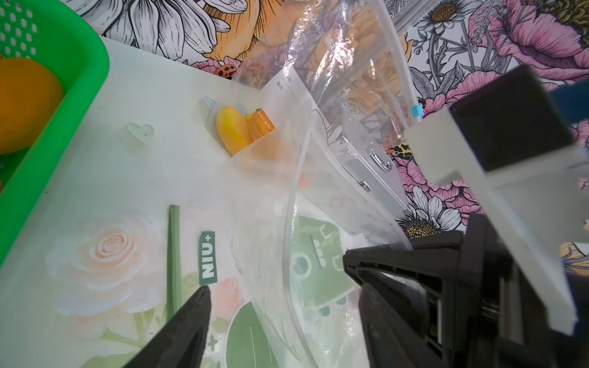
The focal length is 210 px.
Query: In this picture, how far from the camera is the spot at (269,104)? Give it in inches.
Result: 13.1 inches
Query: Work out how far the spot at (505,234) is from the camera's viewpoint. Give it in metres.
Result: 0.087 metres
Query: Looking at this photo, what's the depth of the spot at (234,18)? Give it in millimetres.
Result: 396 millimetres
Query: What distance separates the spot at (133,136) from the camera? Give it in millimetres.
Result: 294 millimetres
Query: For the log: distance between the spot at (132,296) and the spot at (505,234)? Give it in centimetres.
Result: 30.6 centimetres
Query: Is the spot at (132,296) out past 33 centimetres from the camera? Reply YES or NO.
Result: NO
